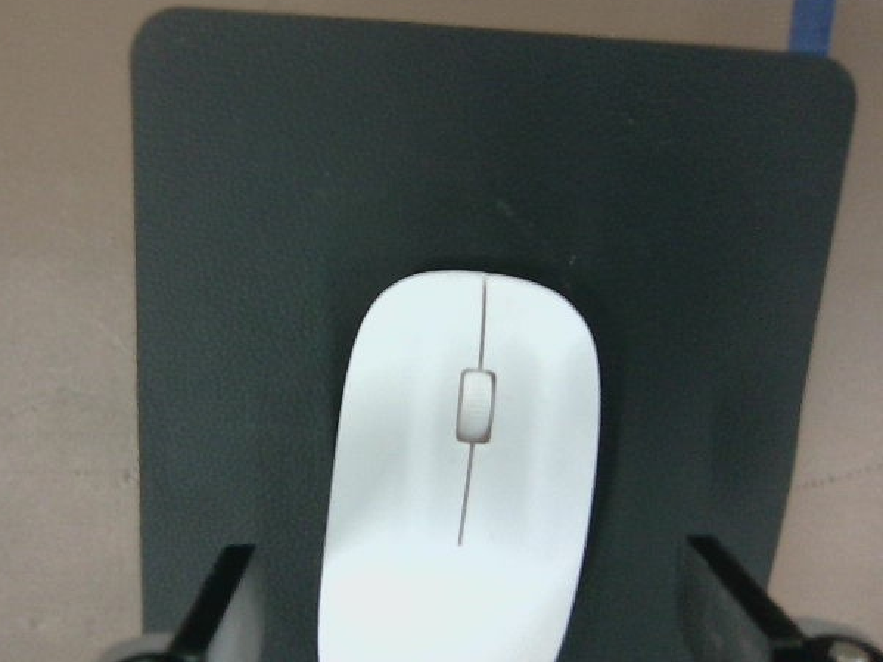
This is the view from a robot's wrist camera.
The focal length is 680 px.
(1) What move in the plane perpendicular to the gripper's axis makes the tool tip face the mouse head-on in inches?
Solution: Before approaching the mouse, the arm must first move 0.0 inches to the left and 1.0 inches up.
